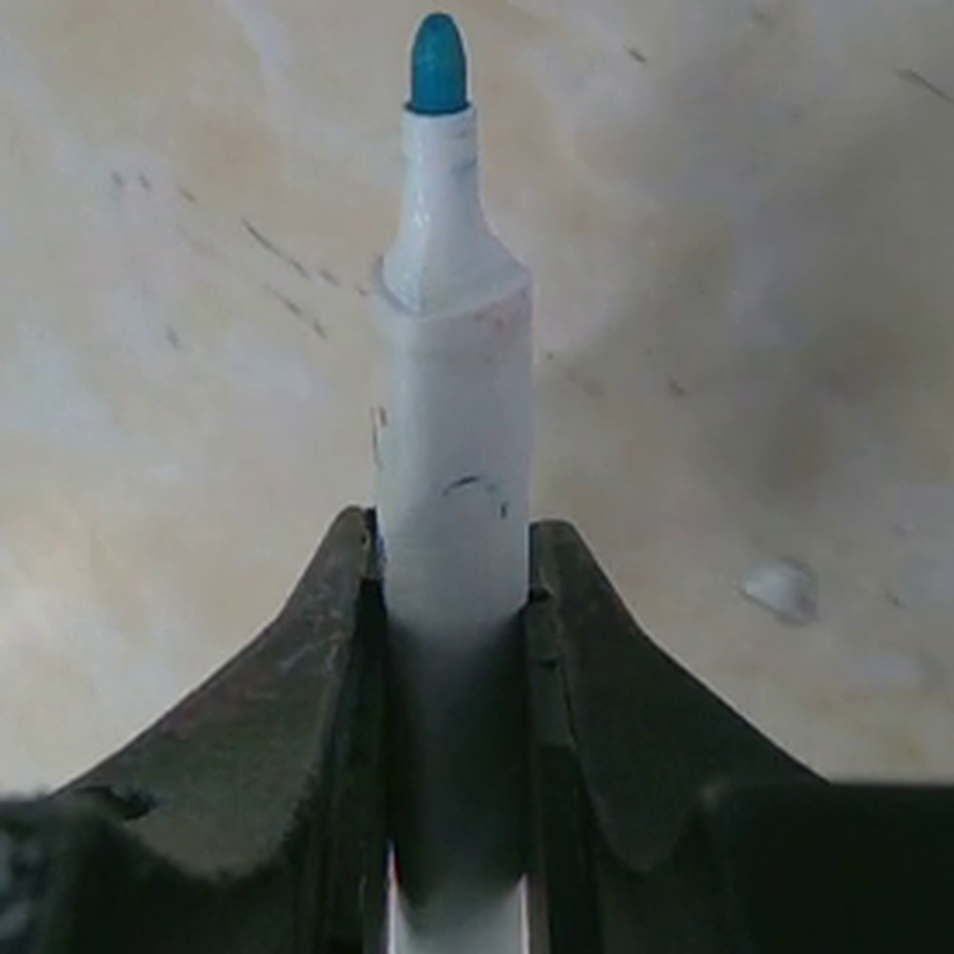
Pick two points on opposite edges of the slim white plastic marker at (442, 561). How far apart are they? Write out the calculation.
Physical size ≈ 1.2 cm
Opposite edges: (385, 561), (527, 561)
Size in pixels = 527 - 385 = 142 px
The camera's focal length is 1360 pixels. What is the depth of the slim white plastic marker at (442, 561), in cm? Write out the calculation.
Depth = focal length * physical size / size in pixels = 1360 * 1.2 / 142 = 11.5 cm
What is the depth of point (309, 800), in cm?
7.4
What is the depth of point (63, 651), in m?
0.200
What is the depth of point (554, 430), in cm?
16.6
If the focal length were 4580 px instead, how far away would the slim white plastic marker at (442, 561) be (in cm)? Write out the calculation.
Depth = focal length * physical size / size in pixels = 4580 * 1.2 / 142 = 38.7 cm
